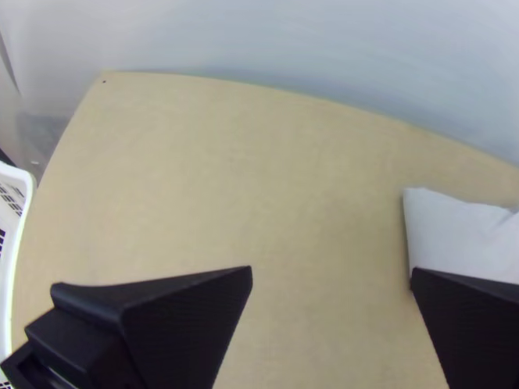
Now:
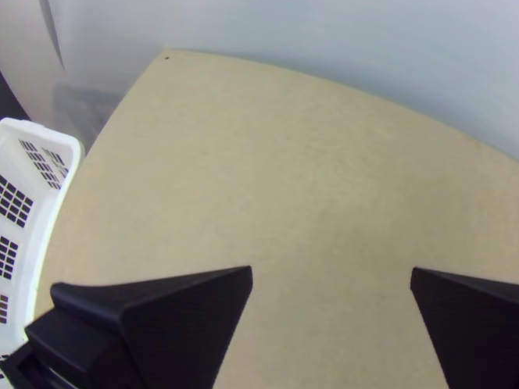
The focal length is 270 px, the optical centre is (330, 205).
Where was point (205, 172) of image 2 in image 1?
[134, 195]
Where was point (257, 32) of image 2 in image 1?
[182, 45]
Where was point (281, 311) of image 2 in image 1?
hidden
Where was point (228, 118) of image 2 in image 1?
[155, 138]
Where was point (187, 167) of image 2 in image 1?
[118, 192]
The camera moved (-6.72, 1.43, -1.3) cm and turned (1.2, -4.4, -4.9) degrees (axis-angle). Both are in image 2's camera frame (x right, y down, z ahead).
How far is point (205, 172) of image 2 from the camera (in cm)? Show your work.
In image 1: (134, 195)
Lens distortion: too large to triangulate
Estimated depth ≈ 29.8 cm
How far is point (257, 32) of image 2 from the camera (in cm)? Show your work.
In image 1: (182, 45)
Lens distortion: too large to triangulate
Estimated depth ≈ 34.9 cm
